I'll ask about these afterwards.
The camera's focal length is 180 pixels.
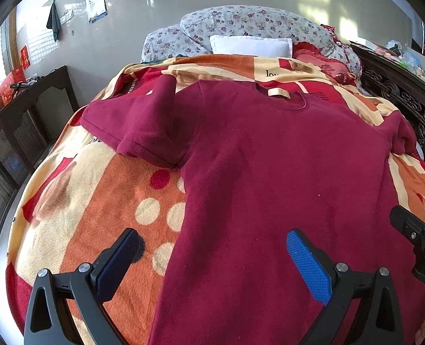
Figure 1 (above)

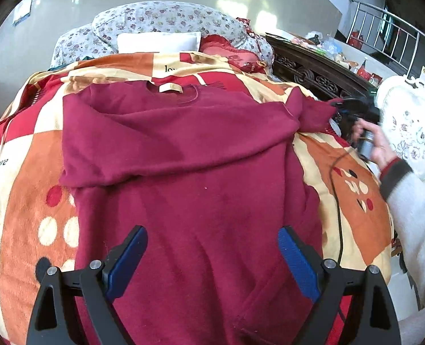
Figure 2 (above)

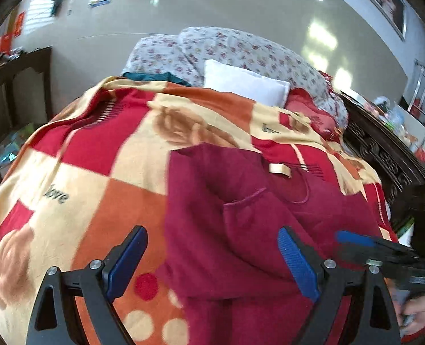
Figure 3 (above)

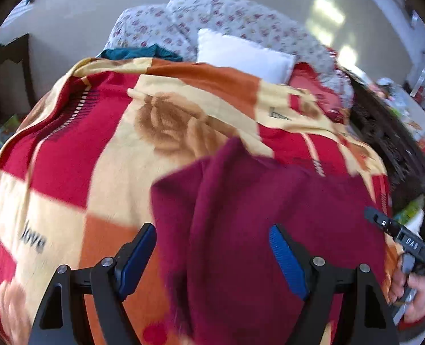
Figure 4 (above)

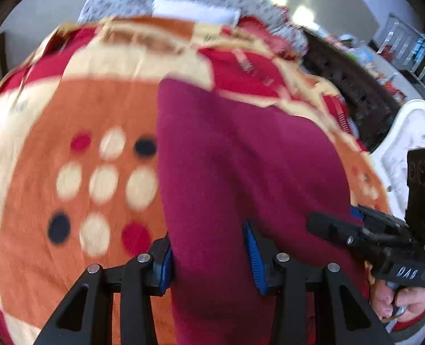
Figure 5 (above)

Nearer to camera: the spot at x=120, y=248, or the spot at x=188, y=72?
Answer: the spot at x=120, y=248
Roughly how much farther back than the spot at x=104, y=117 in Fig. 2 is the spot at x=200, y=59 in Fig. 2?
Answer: approx. 28.8 cm
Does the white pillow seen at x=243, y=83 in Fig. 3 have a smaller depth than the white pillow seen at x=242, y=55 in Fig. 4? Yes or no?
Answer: no
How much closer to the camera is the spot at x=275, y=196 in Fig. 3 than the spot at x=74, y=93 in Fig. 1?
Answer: 92.5 cm
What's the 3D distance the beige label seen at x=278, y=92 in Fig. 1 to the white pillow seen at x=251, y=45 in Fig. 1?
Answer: approx. 54.5 cm
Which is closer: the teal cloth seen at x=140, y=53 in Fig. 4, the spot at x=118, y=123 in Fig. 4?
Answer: the spot at x=118, y=123 in Fig. 4
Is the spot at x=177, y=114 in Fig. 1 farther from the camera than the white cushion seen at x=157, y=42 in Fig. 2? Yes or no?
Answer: no
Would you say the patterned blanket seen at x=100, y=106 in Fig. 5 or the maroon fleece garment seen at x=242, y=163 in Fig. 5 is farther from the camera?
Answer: the patterned blanket
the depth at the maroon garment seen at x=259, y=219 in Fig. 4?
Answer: approx. 16.3 cm
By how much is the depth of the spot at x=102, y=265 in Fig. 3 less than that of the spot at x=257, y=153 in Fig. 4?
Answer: 20.7 cm
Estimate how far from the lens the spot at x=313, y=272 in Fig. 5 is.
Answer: approx. 6.5 cm
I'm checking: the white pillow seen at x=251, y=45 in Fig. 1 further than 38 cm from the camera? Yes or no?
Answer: yes
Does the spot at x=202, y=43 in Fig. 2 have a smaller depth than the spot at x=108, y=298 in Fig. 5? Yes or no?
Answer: no
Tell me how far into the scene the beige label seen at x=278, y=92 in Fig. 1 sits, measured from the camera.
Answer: approx. 31.7 cm
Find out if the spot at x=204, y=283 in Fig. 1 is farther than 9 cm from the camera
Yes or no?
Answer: yes
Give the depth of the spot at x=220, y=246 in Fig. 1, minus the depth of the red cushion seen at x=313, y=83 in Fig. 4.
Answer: -50.3 cm
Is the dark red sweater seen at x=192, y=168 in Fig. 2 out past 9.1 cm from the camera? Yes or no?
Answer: yes
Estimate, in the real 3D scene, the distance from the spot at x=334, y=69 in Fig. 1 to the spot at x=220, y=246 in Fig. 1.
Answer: approx. 96.7 cm
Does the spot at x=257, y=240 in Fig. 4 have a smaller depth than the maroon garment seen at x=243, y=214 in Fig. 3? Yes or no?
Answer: yes
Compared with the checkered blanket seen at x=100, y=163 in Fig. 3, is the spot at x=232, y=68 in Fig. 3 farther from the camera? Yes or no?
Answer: yes
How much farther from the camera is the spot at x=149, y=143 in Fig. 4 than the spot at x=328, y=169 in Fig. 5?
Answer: 5.8 cm
